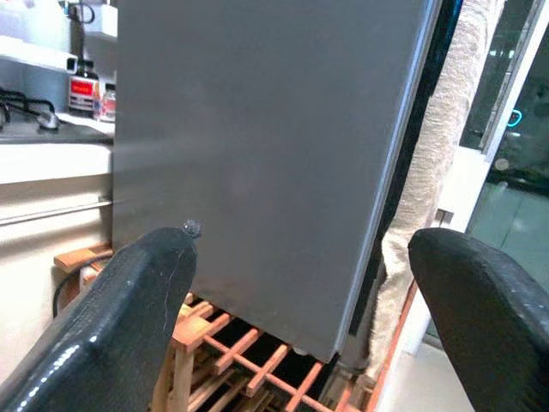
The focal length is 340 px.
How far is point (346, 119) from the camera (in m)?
0.337
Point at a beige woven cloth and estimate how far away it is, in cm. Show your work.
Location: (449, 106)
Endpoints: (406, 180), (440, 191)
Span in pixels = √((440 − 406)² + (191 − 180)²) = 36 px
Actual span ≈ 3.3 cm
Distance = focal length × actual span / span in pixels = 340 × 3.3 / 36 = 31.2 cm
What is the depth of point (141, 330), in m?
0.064
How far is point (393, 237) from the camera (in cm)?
34.7
